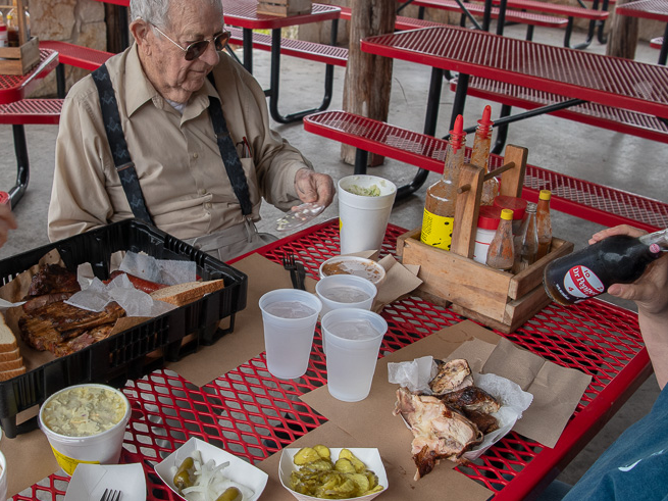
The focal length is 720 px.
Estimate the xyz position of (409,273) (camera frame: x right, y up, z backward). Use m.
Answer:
(0.20, -0.07, -2.01)

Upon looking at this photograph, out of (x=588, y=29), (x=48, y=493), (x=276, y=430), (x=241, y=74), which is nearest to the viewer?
(x=48, y=493)

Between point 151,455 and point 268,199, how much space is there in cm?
149

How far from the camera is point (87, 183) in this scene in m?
2.28

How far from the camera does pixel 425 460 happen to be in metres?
1.36

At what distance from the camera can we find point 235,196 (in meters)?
2.60

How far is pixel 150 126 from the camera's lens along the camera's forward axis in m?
2.37

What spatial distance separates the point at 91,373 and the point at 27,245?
2975mm

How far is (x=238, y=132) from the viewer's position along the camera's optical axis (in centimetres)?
262

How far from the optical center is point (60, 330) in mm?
1547

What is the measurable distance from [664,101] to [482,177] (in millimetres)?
2085

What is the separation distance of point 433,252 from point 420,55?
2495 mm

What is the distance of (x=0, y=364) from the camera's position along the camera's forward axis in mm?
1380

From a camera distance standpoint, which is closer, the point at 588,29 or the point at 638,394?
the point at 638,394

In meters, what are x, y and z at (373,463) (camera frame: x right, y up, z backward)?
(0.07, -0.40, -1.34)

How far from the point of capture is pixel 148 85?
2328mm

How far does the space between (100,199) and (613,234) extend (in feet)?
5.01

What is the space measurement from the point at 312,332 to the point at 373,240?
2.02 feet

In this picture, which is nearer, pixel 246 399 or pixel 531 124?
pixel 246 399

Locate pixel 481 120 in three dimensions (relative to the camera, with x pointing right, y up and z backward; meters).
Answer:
(0.41, 0.37, -2.12)

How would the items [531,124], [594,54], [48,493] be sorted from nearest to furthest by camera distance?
[48,493] → [594,54] → [531,124]

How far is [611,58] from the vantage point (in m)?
4.50

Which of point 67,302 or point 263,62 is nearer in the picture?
point 67,302
